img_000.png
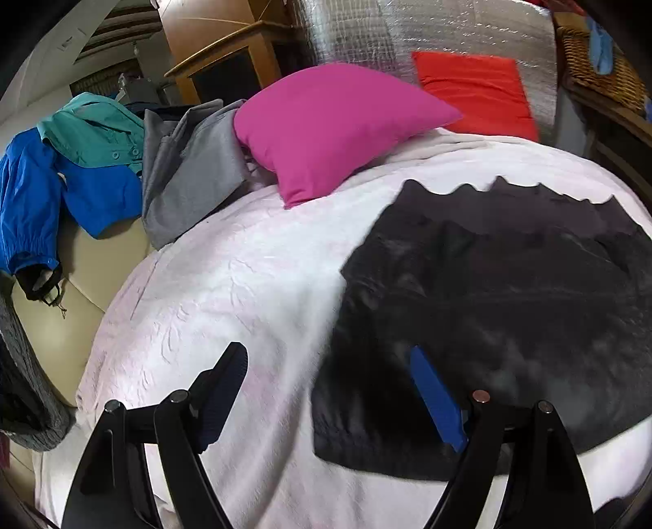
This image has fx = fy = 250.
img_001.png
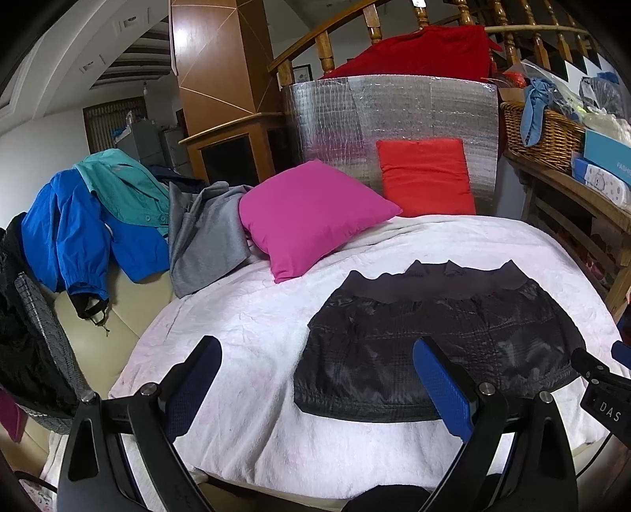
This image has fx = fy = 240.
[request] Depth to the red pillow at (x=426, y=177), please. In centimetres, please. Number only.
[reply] 87.1
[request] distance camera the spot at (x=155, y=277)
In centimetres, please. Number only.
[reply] 57.3
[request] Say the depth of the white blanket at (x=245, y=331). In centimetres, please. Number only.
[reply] 48.7
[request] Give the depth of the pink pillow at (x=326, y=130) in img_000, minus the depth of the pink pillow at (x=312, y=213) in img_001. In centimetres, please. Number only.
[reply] -26.6
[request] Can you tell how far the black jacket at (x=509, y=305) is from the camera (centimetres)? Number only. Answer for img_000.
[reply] 13.9
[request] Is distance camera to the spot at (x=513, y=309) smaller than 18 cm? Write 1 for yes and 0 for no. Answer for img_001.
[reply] 0
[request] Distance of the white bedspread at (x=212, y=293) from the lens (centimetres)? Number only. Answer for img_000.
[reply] 31.2
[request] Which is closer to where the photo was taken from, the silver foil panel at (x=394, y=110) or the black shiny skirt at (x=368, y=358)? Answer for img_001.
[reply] black shiny skirt
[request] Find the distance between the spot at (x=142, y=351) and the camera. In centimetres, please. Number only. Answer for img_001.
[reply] 46.1
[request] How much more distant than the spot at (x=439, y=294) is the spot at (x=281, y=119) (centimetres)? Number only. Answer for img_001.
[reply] 56.9
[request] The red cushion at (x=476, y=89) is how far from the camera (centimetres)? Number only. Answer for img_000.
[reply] 51.9
